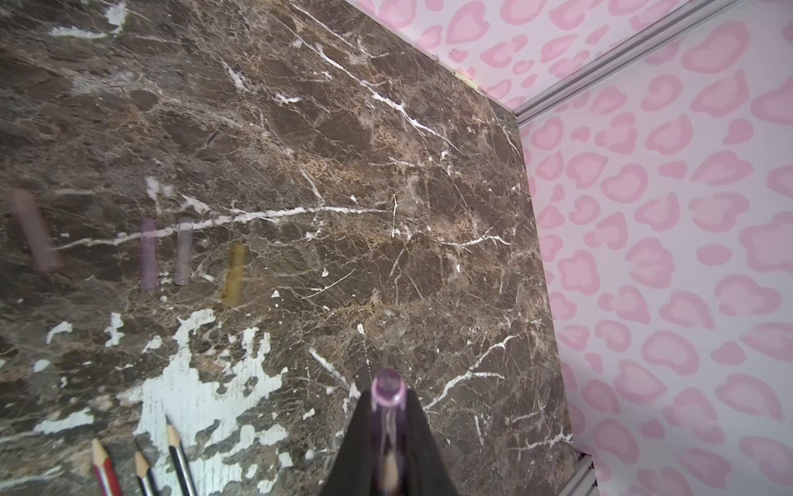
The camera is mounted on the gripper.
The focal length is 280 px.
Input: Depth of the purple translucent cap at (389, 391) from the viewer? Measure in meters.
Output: Around 0.080m.
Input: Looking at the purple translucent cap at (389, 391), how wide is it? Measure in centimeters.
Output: Maybe 1.0cm.
